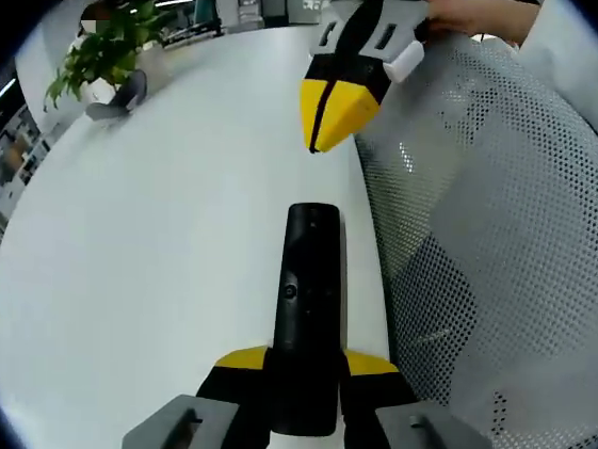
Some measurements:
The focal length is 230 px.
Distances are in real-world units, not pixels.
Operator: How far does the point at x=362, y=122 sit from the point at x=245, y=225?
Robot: About 113mm
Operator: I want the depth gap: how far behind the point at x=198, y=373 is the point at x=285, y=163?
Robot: About 99mm
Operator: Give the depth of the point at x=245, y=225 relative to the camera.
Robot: About 173mm
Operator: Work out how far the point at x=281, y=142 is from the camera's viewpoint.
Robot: About 231mm
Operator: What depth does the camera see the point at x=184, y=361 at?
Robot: About 116mm
